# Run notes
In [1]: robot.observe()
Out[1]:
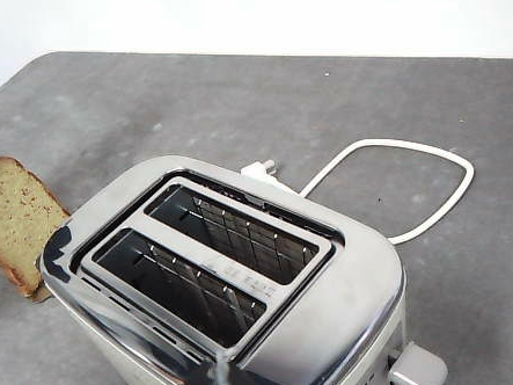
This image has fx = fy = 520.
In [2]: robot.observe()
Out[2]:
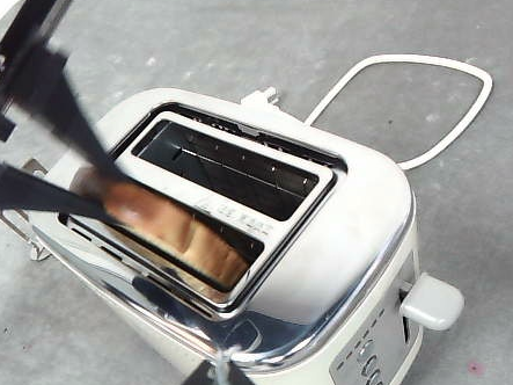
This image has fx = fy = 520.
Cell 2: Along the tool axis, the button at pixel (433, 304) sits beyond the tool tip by 14.4 cm.
